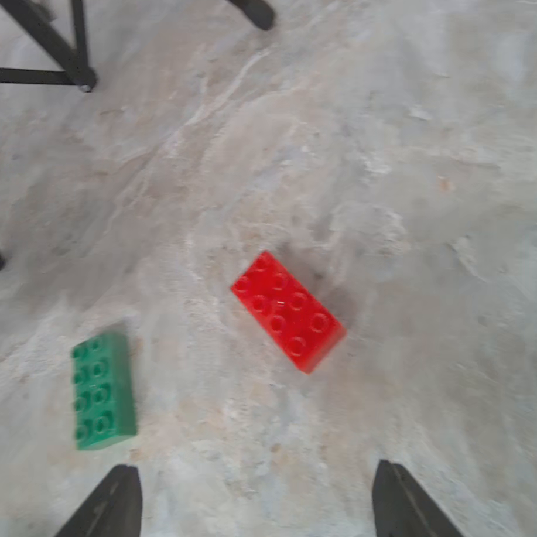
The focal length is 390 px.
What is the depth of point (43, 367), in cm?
30.3
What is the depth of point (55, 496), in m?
0.260
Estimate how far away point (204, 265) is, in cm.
27.6
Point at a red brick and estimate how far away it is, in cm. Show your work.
Pixel: (288, 311)
Endpoints: (245, 271), (327, 354)
Size in the image = sqrt((327 - 245)^2 + (354 - 271)^2) = 117 px
Real size ≈ 6.5 cm
Distance from the camera = focal length * real size / size in the image = 390 * 6.5 / 117 = 21.7 cm
